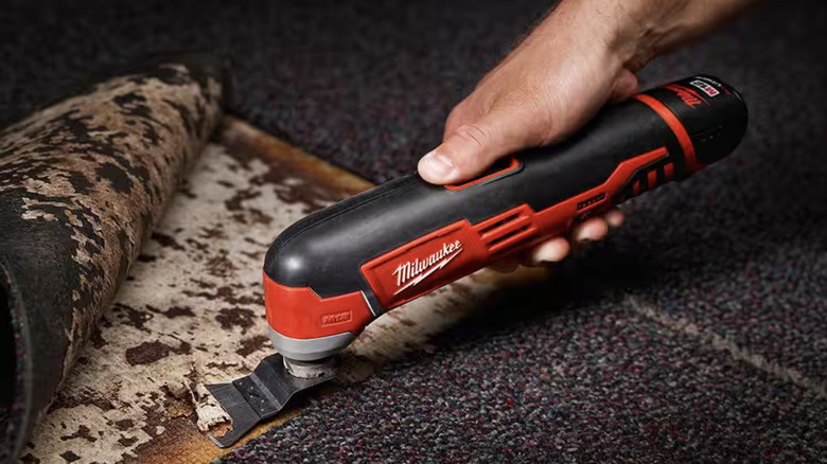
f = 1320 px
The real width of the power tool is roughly 2 inches.
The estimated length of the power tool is 11 inches.
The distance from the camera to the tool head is 25 inches.
